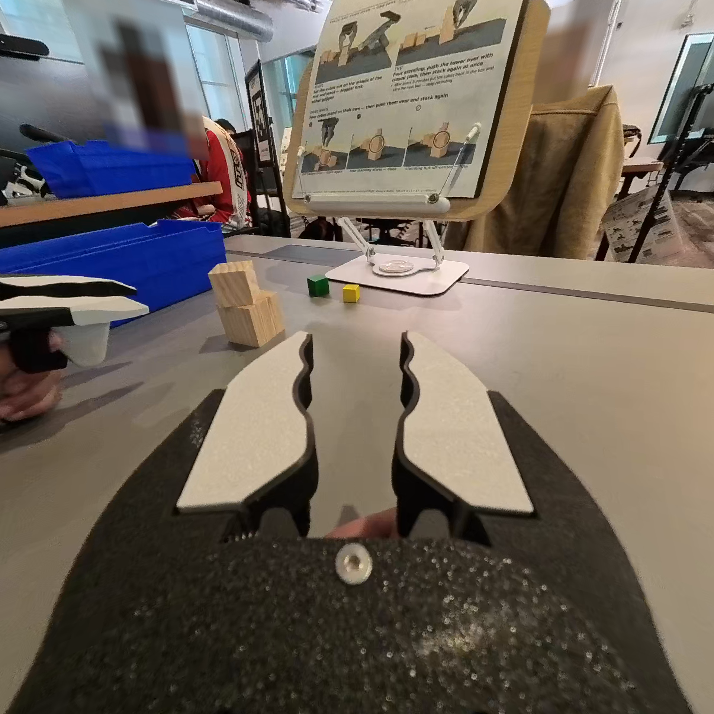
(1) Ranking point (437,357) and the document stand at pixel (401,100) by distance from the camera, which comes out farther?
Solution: document stand at pixel (401,100)
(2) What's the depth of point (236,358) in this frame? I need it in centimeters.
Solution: 33.8
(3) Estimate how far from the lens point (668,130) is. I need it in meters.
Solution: 1.174
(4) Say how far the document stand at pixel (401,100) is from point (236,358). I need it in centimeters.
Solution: 38.5
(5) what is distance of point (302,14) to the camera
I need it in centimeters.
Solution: 467.1
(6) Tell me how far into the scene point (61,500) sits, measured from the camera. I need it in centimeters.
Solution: 20.3
